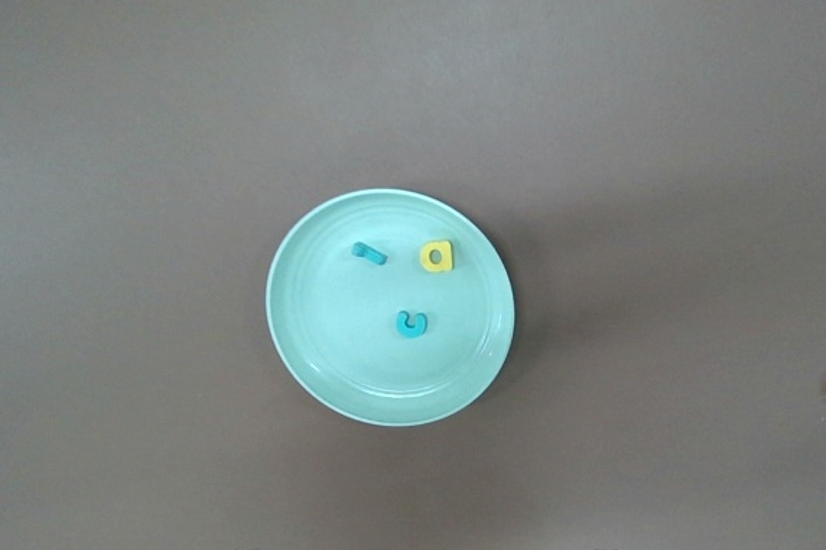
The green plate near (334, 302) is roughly 19.5 centimetres across.
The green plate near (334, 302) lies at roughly 46.0 centimetres from the camera.
